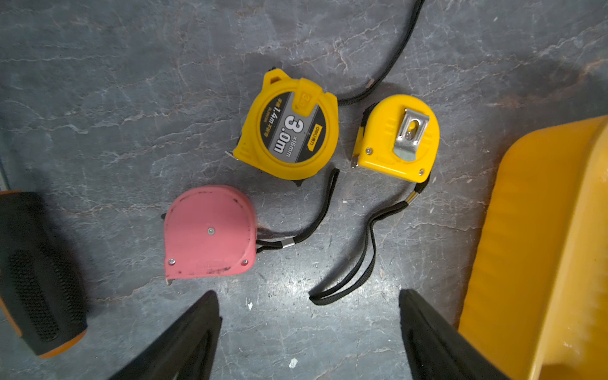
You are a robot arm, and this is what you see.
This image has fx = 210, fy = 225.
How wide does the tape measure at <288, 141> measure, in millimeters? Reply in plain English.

In reality, the tape measure at <288, 141> is 57 millimeters wide.

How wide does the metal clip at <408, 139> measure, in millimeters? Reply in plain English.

In reality, the metal clip at <408, 139> is 17 millimeters wide.

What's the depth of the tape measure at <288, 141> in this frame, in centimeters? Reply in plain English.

The z-distance from the camera to the tape measure at <288, 141> is 13.1 centimeters.

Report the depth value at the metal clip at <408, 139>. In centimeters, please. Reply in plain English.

From the viewpoint of this photo, the metal clip at <408, 139> is 14.8 centimeters away.

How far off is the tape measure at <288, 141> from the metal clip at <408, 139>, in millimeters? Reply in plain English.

The distance separating the metal clip at <408, 139> and the tape measure at <288, 141> is roughly 84 millimeters.

